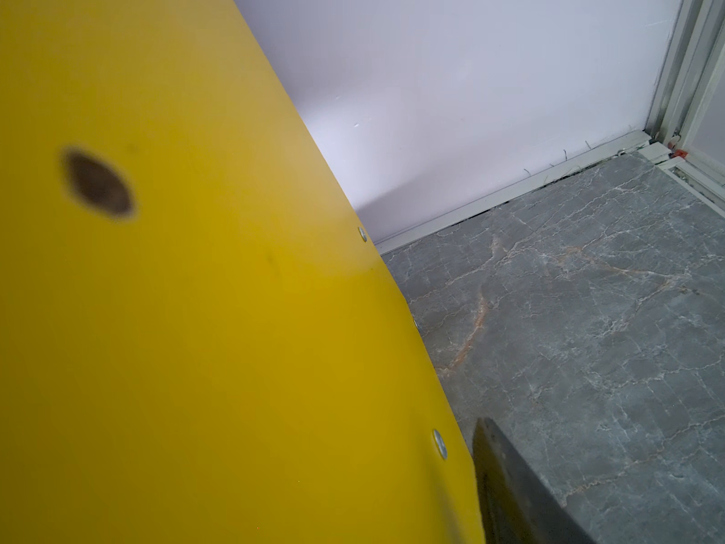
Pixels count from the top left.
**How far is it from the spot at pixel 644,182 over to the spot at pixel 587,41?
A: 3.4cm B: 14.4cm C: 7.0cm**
B

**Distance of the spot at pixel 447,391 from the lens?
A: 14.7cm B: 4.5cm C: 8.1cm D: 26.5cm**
D

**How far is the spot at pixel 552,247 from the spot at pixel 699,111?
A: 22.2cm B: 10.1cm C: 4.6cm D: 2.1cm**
A

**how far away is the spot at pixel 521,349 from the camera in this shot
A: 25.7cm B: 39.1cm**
A

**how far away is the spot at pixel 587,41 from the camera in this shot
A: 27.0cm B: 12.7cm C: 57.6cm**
A

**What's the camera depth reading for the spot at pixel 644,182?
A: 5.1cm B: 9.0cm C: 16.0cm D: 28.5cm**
D

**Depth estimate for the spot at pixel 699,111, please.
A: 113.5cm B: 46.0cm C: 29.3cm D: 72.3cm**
C

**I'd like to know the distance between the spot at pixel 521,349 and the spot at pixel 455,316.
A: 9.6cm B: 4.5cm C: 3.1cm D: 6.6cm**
D

